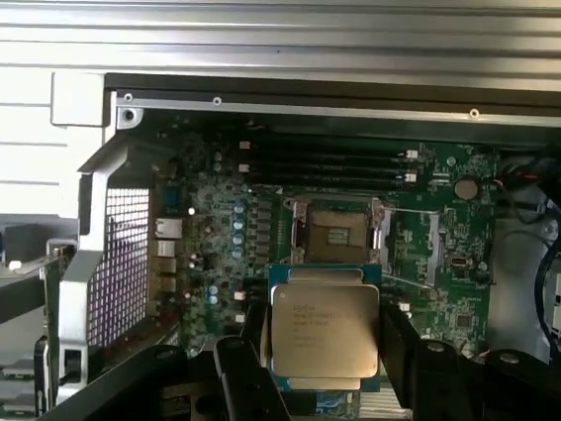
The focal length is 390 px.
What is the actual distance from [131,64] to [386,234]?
30.0cm

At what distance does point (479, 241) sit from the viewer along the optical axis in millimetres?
352

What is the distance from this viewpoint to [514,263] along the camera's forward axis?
0.357 m

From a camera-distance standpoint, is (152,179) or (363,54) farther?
(363,54)

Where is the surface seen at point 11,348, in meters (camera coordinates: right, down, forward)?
(-0.277, 0.141, 0.406)

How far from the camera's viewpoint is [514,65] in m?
0.360

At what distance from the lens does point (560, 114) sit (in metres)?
0.198

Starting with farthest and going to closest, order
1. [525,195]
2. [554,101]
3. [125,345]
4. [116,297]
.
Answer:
[525,195] → [125,345] → [116,297] → [554,101]

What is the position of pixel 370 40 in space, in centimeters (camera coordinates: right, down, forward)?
(8.7, -16.5, 37.2)

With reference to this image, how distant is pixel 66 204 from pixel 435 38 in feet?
1.140

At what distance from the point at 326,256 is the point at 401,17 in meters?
0.241

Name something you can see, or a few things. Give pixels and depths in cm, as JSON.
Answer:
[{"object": "cpu", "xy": [325, 335], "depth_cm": 13.4}]

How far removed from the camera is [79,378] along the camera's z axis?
227 mm

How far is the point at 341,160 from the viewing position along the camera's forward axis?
1.170 ft

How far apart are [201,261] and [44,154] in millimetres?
202

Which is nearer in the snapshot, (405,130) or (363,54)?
(405,130)

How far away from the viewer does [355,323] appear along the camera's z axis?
0.440ft

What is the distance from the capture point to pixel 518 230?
0.356 metres
